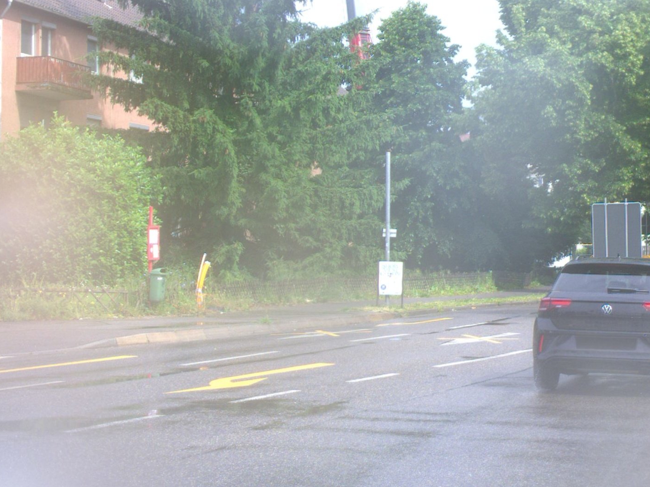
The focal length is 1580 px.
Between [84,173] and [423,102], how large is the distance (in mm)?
28575

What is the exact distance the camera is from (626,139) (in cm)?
5750

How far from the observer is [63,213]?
43.6m

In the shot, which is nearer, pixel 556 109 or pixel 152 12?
pixel 152 12

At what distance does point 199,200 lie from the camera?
155 feet

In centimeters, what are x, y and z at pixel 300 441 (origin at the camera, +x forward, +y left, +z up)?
(1309, 20, -163)

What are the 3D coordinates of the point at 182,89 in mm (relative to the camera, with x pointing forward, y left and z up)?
(48531, 4367, 4672)

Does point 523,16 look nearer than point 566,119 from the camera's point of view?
No

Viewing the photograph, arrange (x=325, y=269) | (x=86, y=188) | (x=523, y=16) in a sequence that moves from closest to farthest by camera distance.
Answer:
1. (x=86, y=188)
2. (x=325, y=269)
3. (x=523, y=16)

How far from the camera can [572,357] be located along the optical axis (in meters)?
17.0

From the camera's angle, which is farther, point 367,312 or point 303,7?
point 303,7

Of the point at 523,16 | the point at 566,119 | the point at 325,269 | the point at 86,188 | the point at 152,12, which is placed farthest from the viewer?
the point at 523,16

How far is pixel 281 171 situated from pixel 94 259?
6.44 metres

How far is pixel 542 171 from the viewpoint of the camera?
71.2 metres

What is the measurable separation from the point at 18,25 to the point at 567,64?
18993 millimetres

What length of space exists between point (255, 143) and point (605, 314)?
31.0 m

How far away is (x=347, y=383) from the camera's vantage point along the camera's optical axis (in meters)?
19.0

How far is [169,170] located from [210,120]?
8.04 ft

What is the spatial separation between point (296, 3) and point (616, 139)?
1591 cm

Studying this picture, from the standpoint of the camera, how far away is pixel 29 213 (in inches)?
1730

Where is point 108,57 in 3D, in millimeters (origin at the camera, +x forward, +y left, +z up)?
(47752, 6497, 5551)

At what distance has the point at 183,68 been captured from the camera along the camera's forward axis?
49748 millimetres

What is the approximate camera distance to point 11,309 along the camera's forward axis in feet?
108
